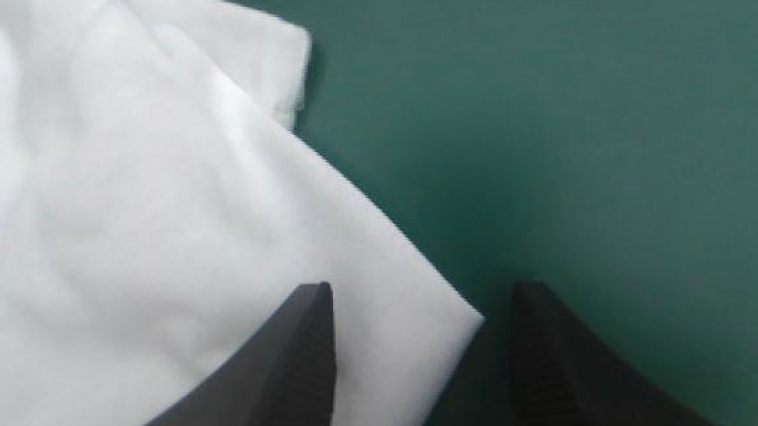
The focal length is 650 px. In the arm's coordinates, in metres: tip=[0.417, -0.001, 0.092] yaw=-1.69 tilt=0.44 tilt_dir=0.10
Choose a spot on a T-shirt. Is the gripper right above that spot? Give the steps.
T-shirt: pixel (163, 205)
Spot straight below the gripper: (419, 325)
Offset right in the picture ≈ -0.053 m
Offset up in the picture ≈ 0.023 m
Picture right, in the arm's axes = (cos(yaw), sin(yaw)) = (cos(-1.69), sin(-1.69)) = (-0.119, -0.993)
Picture up, in the arm's axes = (-sin(yaw), cos(yaw)) = (0.993, -0.119)
Move = offset right · picture right + offset up · picture up = -0.053 · (-0.119, -0.993) + 0.023 · (0.993, -0.119) = (0.029, 0.050) m
Target = tip + move = (0.417, -0.001) + (0.029, 0.050) = (0.446, 0.049) m
Distance to move = √(0.029² + 0.050²) = 0.058 m
Lined up (within 0.02 m)? 0.058 ≥ 0.02, so no
